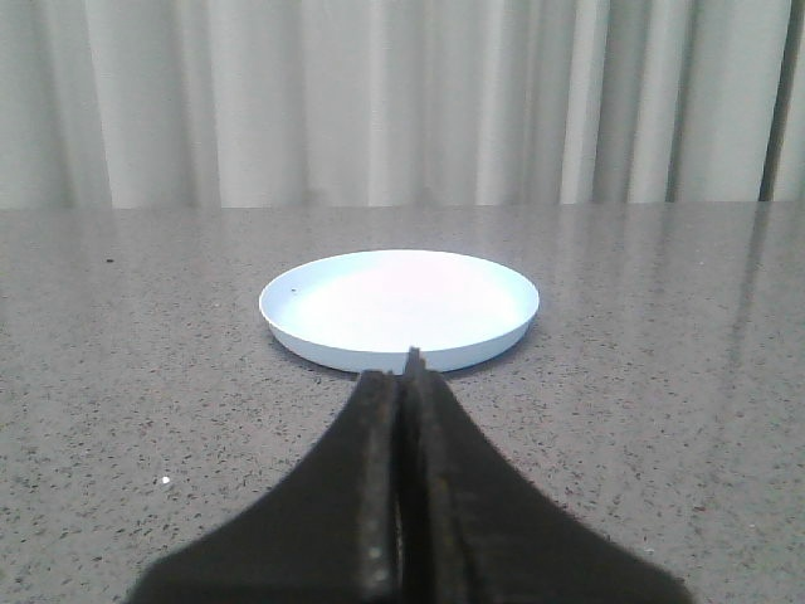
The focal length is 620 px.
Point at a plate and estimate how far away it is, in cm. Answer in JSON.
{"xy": [400, 306], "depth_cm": 44.4}
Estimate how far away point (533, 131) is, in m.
0.74
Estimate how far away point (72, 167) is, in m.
0.76
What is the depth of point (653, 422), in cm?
29.9
